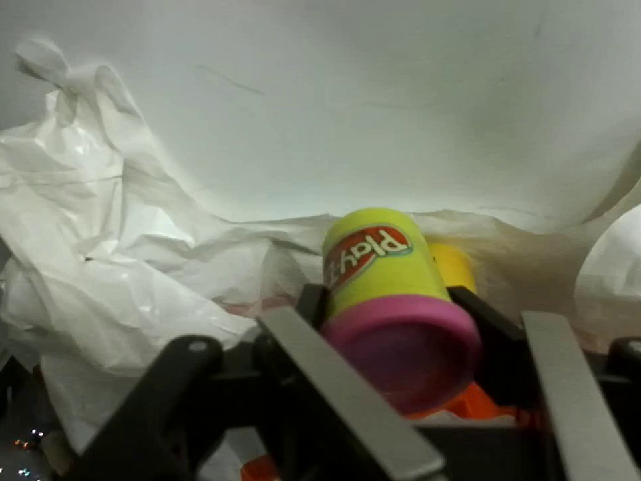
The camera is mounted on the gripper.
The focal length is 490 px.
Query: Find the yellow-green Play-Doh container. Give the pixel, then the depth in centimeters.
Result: column 379, row 257, 15 cm
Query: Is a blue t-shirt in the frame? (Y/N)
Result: N
